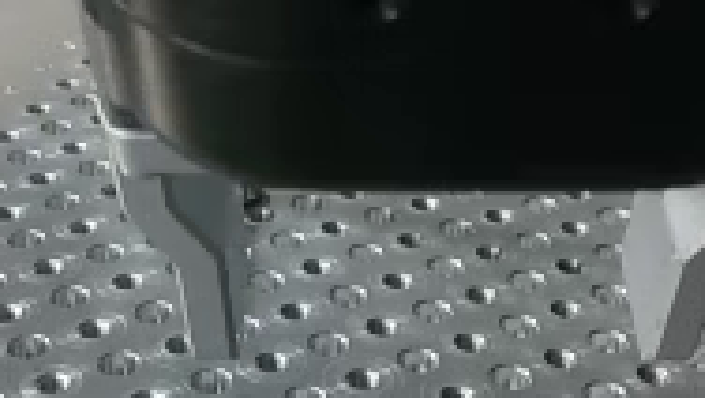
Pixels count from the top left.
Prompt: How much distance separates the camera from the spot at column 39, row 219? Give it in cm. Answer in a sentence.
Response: From the viewpoint of this photo, the spot at column 39, row 219 is 28.6 centimetres away.

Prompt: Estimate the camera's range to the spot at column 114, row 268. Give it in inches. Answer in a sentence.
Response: The estimated depth of the spot at column 114, row 268 from the camera is 10.5 inches.

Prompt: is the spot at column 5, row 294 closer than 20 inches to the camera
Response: Yep.

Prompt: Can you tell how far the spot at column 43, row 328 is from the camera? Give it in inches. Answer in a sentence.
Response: The depth of the spot at column 43, row 328 is 9.6 inches.

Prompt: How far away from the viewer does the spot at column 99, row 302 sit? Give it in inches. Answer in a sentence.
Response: From the lens, the spot at column 99, row 302 is about 10.0 inches away.

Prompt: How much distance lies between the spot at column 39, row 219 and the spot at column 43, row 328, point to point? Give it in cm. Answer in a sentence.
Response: In the real scene, the spot at column 39, row 219 and the spot at column 43, row 328 are separated by 4.8 centimetres, point to point.

